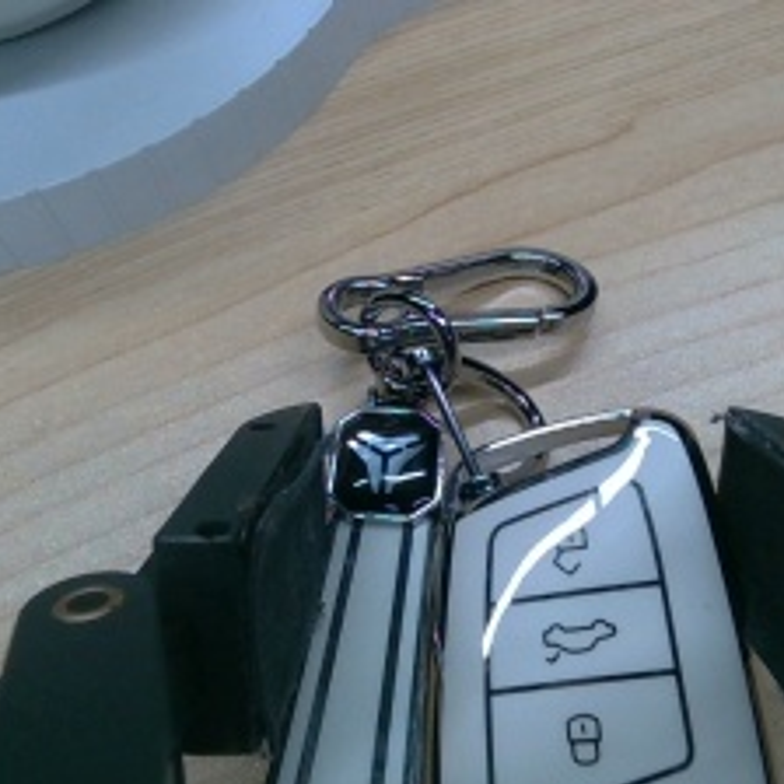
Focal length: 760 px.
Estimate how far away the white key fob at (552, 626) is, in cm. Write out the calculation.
Physical span ~ 3.1 cm
Edge pixels: (446, 626), (733, 626)
Span in the image = 733 - 446 = 287 px
Depth = focal length * physical span / span in the image = 760 * 3.1 / 287 = 8.2 cm
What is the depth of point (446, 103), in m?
0.15
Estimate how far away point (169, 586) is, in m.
0.07
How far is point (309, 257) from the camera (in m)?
0.14
